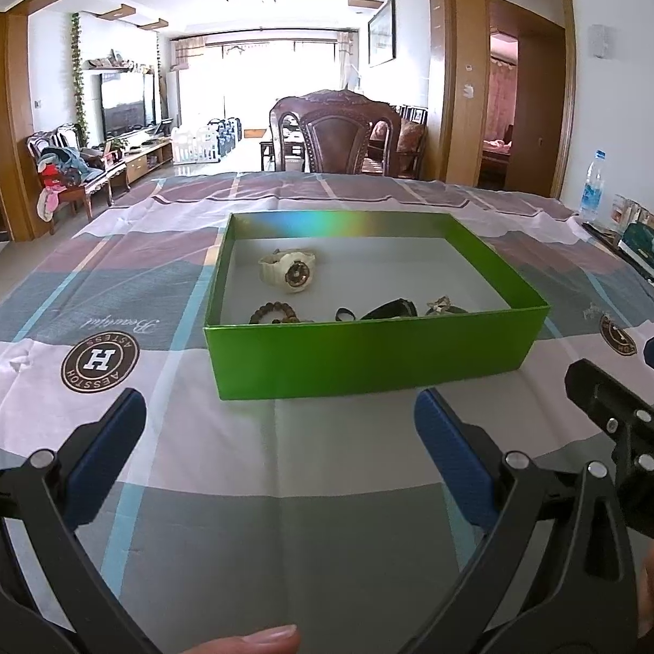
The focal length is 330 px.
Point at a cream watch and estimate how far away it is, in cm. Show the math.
Location: (289, 271)
Endpoints: (259, 270), (313, 272)
Size in the image = √((313 - 259)² + (272 - 270)²) = 54 px
Actual size ≈ 5.7 cm
Depth = focal length × actual size / size in the image = 330 × 5.7 / 54 = 34.8 cm
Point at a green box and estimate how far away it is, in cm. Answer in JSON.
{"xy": [265, 361], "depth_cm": 21.8}
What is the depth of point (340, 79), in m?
4.774
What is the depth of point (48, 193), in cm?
234.1
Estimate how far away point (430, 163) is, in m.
2.227
